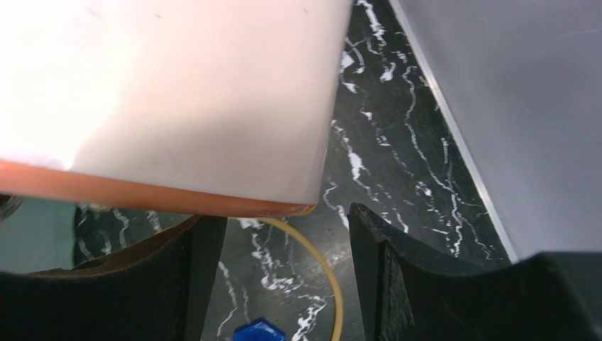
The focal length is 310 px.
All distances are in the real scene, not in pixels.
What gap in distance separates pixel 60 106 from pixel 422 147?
1.044 ft

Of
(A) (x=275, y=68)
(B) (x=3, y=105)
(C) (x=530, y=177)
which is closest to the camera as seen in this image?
(B) (x=3, y=105)

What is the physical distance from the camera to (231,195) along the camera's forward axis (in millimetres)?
91

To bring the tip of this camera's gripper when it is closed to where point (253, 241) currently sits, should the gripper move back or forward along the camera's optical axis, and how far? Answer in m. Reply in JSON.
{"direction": "forward", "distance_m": 0.161}

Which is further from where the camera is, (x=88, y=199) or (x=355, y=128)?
(x=355, y=128)

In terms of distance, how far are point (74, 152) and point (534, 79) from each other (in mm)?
303

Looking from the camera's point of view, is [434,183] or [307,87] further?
[434,183]

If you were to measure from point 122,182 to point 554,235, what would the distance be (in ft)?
1.205

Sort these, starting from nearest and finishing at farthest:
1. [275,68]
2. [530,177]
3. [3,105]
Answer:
[3,105] < [275,68] < [530,177]

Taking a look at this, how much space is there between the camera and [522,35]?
23.5 centimetres

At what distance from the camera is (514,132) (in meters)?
0.283

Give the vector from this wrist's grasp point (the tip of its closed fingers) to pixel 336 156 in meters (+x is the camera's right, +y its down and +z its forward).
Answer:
(0.044, -0.035, 0.170)

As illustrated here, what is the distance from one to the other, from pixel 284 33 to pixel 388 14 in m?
0.279

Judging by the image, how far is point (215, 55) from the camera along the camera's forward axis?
84 millimetres

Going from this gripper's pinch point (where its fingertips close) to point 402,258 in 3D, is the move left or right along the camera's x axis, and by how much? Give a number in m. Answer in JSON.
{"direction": "right", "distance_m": 0.034}

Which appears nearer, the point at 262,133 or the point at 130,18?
the point at 130,18

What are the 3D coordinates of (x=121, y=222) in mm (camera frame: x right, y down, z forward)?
(-176, 47, 298)

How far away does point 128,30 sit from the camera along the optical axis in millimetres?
74

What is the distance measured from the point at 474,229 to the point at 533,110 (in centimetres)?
13.8

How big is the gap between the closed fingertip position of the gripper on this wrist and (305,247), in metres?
0.176

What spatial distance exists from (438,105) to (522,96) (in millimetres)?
82

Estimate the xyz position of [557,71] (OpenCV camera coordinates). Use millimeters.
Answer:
(189, -75, 224)

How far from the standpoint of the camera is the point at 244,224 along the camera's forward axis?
310 millimetres

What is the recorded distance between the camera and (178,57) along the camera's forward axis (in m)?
0.080

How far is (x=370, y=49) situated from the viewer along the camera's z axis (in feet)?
1.057

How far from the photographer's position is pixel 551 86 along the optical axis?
0.233 m

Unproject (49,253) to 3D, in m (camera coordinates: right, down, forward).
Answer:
(-0.237, 0.075, 0.286)
